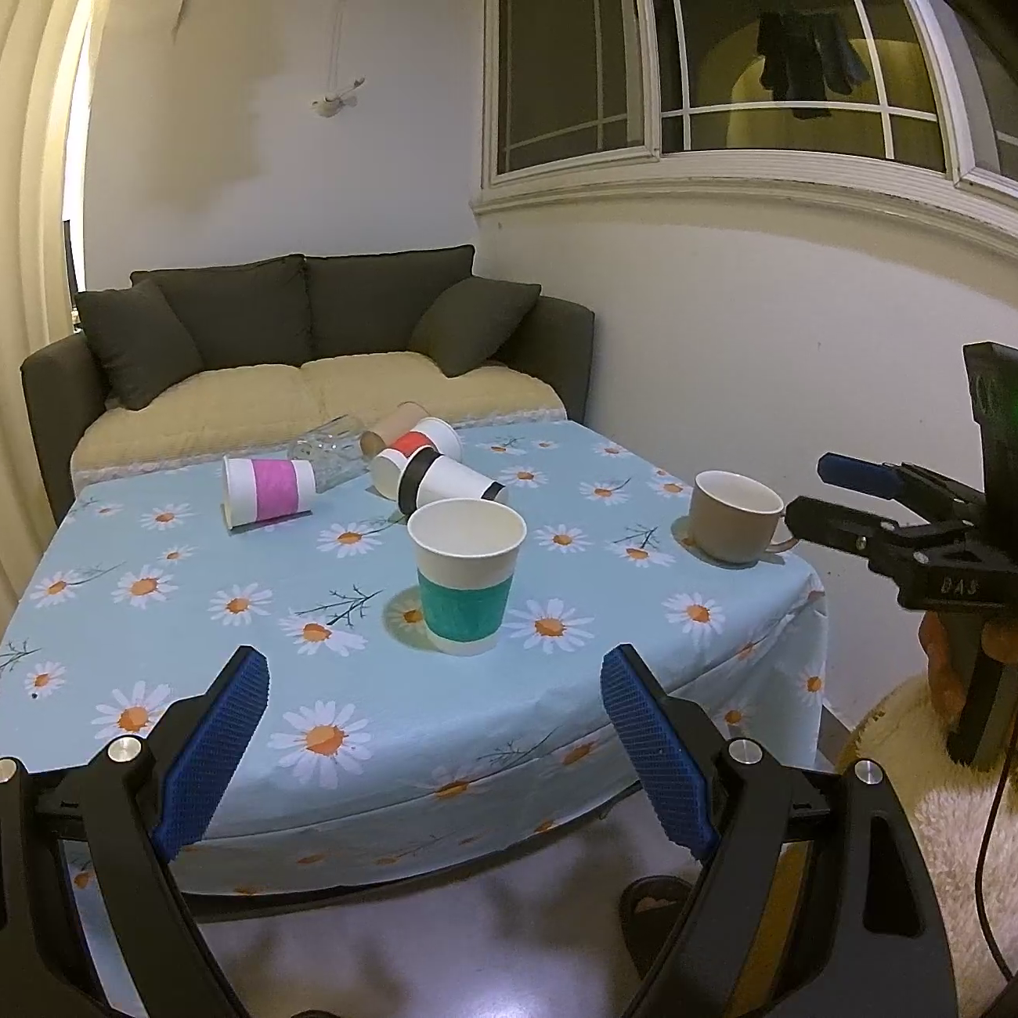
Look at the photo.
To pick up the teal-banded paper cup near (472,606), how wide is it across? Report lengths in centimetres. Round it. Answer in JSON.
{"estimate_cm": 6}
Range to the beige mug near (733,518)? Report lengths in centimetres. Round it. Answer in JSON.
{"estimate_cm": 39}
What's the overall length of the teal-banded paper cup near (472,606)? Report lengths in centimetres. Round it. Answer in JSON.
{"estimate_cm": 11}
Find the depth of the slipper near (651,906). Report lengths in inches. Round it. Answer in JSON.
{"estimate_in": 17}
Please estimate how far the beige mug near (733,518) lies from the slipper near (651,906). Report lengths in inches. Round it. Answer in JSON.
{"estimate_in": 20}
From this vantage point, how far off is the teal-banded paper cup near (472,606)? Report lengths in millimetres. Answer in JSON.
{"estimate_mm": 300}
